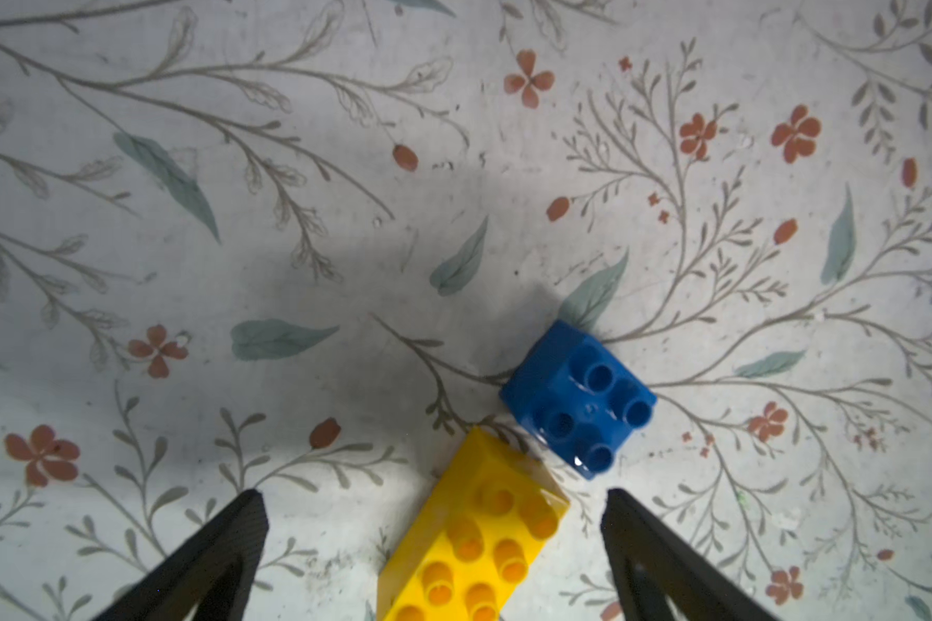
fingertips—the yellow brick at <496, 506> distance, in centimetres? Digits only. 2.3
right of the claw: the blue square studded brick at <573, 395>? Write 1 for yes and 0 for no. 1
How far into the scene is the blue square studded brick at <573, 395>, counting from the camera, in centimetres? Digits only. 10.1
What vertical correction in the tool frame aligns the tool tip with the blue square studded brick at <573, 395>, in centimetres? Digits only. Positive means down. -2.1
